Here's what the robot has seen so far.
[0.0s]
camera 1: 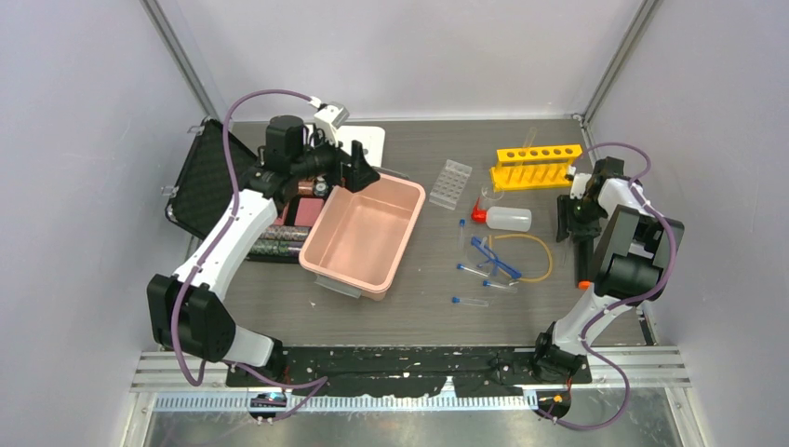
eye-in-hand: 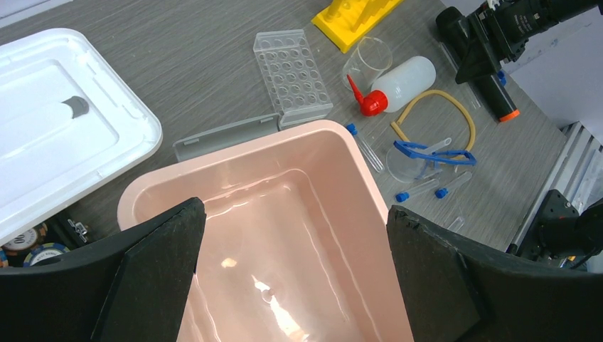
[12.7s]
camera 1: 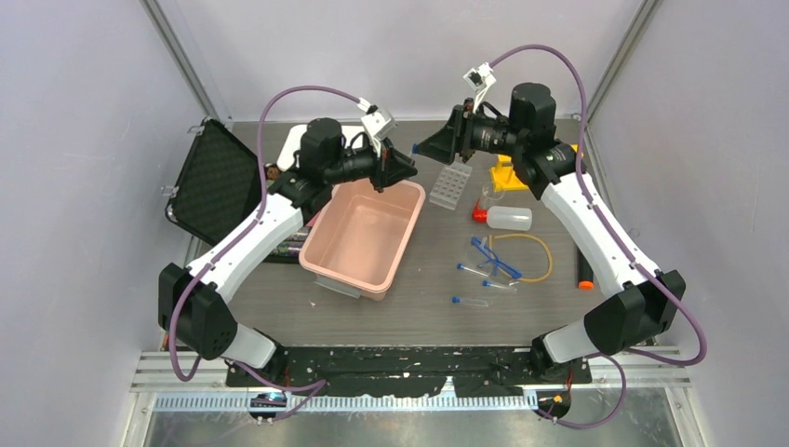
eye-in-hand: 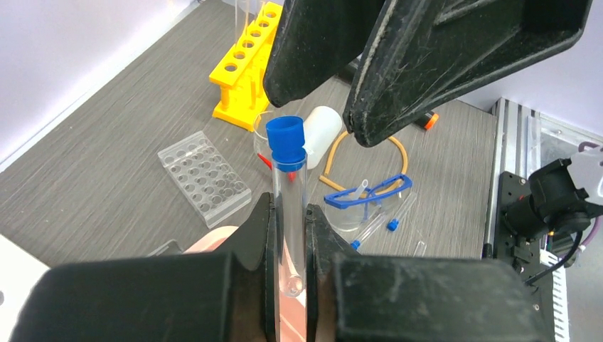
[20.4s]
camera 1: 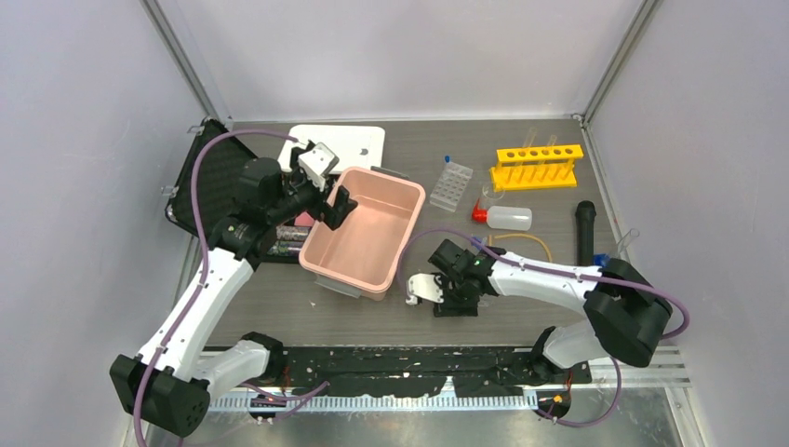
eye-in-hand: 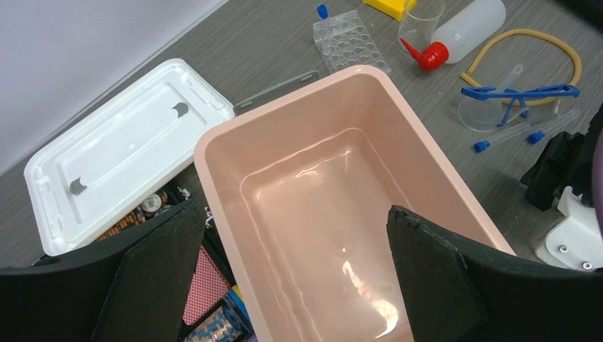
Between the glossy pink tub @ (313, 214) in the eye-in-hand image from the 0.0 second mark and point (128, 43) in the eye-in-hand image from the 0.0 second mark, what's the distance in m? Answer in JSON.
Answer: {"result_m": 0.339}
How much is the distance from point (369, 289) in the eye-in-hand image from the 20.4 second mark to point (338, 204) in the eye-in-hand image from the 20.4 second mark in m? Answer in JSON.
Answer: {"result_m": 0.113}
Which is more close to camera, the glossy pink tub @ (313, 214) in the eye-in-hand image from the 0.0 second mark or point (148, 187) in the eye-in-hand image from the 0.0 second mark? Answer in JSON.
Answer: {"result": "point (148, 187) in the eye-in-hand image from the 0.0 second mark"}
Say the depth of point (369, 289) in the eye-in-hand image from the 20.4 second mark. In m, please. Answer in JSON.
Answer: {"result_m": 0.373}
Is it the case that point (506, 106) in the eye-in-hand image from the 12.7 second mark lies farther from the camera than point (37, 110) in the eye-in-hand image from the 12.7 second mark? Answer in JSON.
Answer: {"result": true}
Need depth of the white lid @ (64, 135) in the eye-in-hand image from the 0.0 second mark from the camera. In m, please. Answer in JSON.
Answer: {"result_m": 0.330}
